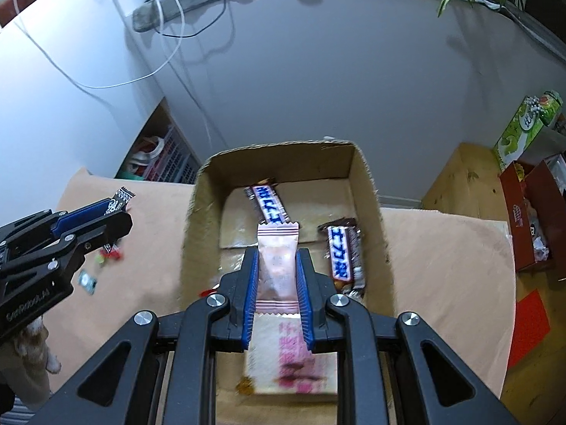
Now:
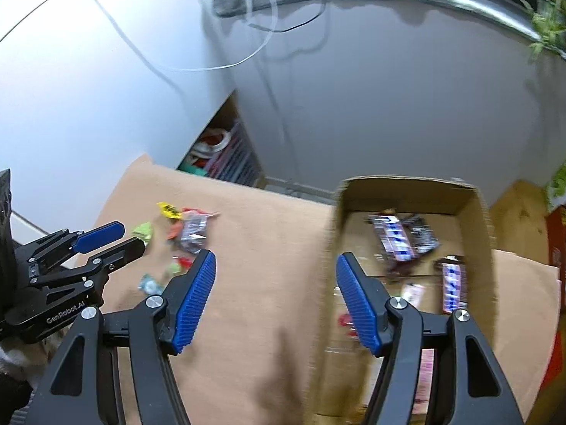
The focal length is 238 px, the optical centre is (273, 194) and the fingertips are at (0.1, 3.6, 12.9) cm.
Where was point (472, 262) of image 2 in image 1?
[364, 223]
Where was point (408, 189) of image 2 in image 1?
[276, 156]
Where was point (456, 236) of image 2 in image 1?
[347, 199]
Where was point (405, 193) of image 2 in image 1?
[277, 161]
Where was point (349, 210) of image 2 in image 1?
[229, 186]
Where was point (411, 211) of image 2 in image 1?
[297, 179]
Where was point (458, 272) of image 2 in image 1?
[344, 234]
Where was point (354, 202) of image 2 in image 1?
[232, 178]
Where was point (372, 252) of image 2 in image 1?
[250, 223]
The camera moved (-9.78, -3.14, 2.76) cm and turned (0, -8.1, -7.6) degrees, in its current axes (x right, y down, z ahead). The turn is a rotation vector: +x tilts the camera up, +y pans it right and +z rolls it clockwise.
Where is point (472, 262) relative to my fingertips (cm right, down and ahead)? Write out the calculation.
Match in image 1: (364, 223)
Lens distortion: too large to triangulate
Depth ≈ 18.3 cm
Right of the camera ≈ 21.6 cm
Down from the camera ≈ 7.3 cm
From the fingertips = (right, down, depth) - fingertips = (21.6, 7.3, 18.3) - (0.1, 3.6, 12.9) = (21.5, 3.7, 5.4) cm
Between the fingers? no
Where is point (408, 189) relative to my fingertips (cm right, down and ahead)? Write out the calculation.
Match in image 1: (276, 156)
Lens distortion: too large to triangulate
Depth ≈ 22.0 cm
Right of the camera ≈ 14.1 cm
Down from the camera ≈ -0.6 cm
From the fingertips = (right, down, depth) - fingertips = (14.1, -0.6, 22.0) - (0.1, 3.6, 12.9) = (14.0, -4.2, 9.1) cm
Between the fingers? no
